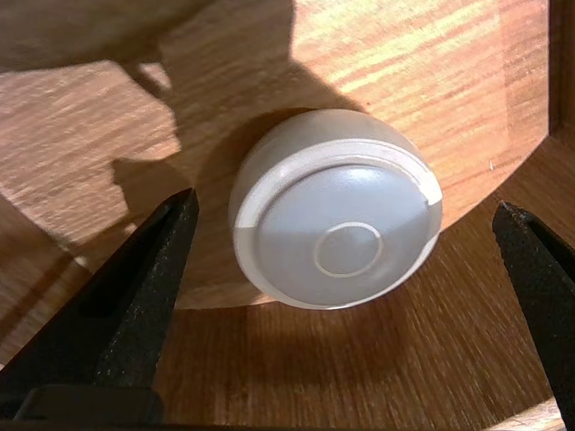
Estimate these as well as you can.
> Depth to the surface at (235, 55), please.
Approx. 15.7cm.
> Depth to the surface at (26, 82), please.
Approx. 15.6cm.
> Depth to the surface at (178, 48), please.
Approx. 15.4cm.
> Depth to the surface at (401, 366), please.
Approx. 17.9cm.
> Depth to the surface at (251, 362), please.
Approx. 20.6cm.
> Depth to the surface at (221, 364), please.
Approx. 20.7cm.
